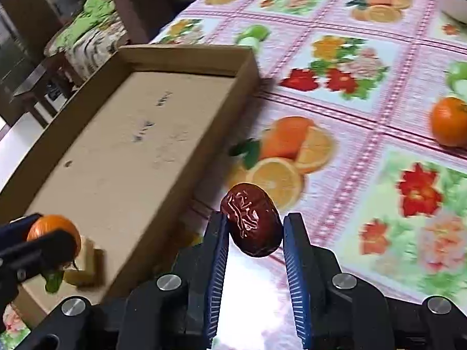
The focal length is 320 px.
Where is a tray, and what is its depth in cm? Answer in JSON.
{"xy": [136, 140], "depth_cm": 29.8}
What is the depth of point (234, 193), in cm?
13.0
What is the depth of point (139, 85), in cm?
36.7
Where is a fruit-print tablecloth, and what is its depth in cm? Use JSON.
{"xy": [425, 187], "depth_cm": 19.0}
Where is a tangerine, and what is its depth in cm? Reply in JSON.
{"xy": [451, 120], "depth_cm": 18.7}
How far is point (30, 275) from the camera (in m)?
0.119
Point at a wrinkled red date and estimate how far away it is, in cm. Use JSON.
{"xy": [251, 219], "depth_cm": 11.9}
